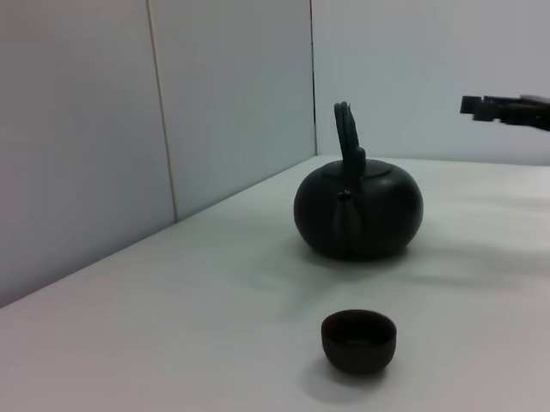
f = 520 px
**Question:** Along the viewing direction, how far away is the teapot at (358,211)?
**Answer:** around 48.3 cm

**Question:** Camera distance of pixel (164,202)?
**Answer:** around 67.8 cm

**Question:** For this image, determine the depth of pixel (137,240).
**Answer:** around 64.8 cm

